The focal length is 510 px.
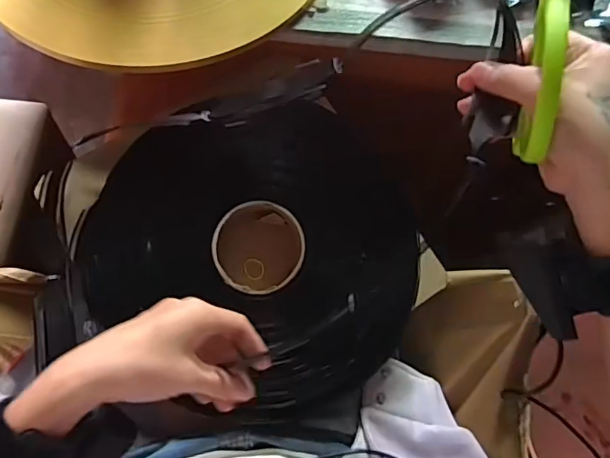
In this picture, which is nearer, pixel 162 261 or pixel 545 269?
pixel 545 269

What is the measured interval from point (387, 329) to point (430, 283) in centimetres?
7.9

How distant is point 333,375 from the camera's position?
44.2cm

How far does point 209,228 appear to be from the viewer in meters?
0.44

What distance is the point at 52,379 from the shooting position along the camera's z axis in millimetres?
282

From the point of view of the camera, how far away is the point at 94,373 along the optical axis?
28.1 cm

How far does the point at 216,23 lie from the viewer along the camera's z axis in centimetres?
47.9

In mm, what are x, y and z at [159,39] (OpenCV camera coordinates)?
(-135, -176, 464)

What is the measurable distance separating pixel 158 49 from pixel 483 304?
0.38 metres

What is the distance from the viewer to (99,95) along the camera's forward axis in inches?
39.49

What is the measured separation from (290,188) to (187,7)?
203 mm

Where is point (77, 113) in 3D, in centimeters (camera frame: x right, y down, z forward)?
(-47.3, -23.9, 102.1)

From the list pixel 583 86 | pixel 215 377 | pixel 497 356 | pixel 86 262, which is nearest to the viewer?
pixel 583 86

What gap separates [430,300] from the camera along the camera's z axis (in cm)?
52.5

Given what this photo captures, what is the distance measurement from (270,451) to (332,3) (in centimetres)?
41.6

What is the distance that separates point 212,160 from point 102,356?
204mm

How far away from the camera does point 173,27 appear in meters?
0.47

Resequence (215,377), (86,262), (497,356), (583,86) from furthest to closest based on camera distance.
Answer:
1. (497,356)
2. (86,262)
3. (215,377)
4. (583,86)

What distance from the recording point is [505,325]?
490 mm

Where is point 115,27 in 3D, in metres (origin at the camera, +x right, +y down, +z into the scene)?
(-0.178, -0.189, 0.463)

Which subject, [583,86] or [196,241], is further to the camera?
[196,241]

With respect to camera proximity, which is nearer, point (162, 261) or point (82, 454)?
point (82, 454)

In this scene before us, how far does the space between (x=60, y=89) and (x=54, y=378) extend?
35.81 inches
